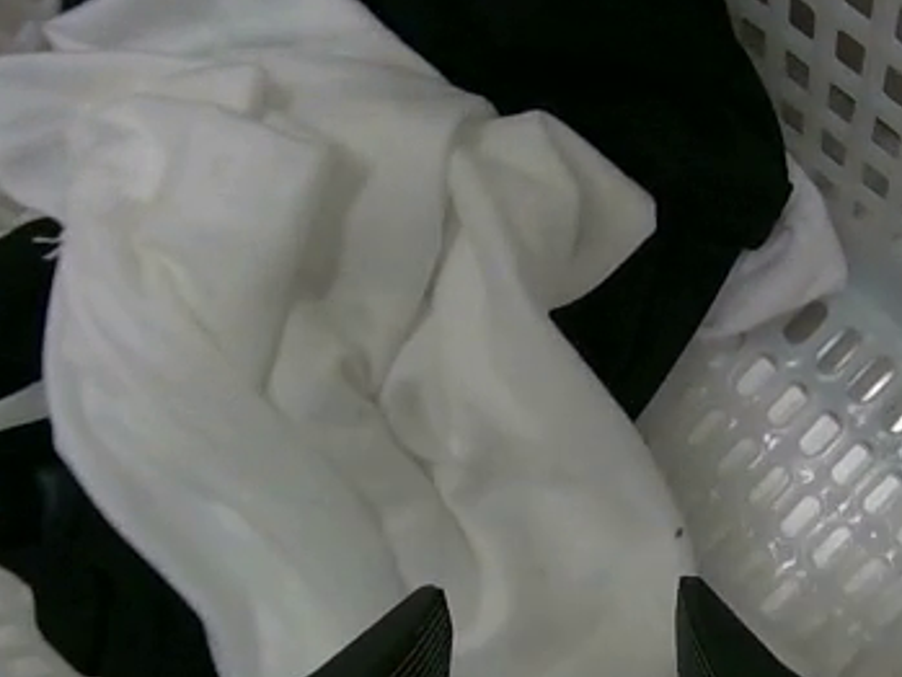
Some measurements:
> In this view, are the fingertips located to the right of the white garment at (321,401)?
Options: Yes | No
Yes
> Is 5 cm forward too far, in the sense that the gripper's fingertips would go past the white garment at (321,401)?
Options: No | Yes
Yes
